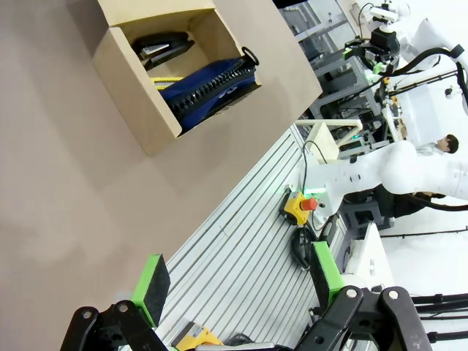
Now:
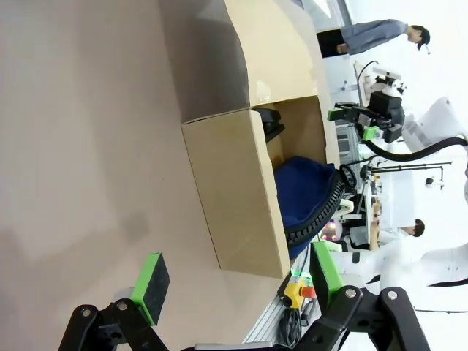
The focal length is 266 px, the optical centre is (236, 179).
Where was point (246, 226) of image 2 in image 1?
[139, 106]
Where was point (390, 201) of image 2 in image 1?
[413, 119]
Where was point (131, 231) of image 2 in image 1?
[58, 126]
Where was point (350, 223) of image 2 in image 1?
hidden
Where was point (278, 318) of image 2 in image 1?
[289, 239]
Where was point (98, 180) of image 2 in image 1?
[34, 100]
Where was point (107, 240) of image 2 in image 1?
[42, 132]
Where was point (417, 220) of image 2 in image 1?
[449, 136]
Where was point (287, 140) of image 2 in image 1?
[209, 52]
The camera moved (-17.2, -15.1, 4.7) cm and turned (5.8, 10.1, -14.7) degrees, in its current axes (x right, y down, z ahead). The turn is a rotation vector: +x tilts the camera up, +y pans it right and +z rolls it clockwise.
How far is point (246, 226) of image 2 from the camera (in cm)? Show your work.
In image 1: (139, 106)
Lens distortion: too large to triangulate
Estimated depth ≈ 27.1 cm
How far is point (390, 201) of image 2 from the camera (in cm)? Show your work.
In image 1: (413, 119)
Lens distortion: too large to triangulate
Estimated depth ≈ 216.9 cm
